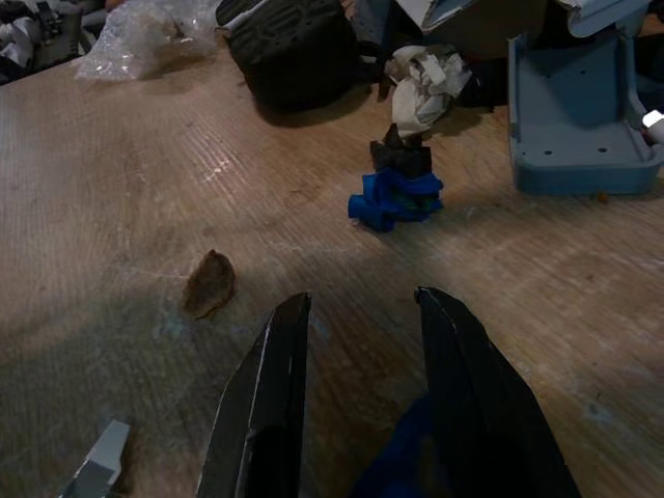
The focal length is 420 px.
The object referred to as the small brown scrap at <211, 282> is roughly 0.025 metres long.
A grasp on the small brown scrap at <211, 282> requires a jaw opening of about 0.018 metres.
When the small brown scrap at <211, 282> and the crumpled white paper at <424, 85> are compared by distance to the camera, the closer is the small brown scrap.
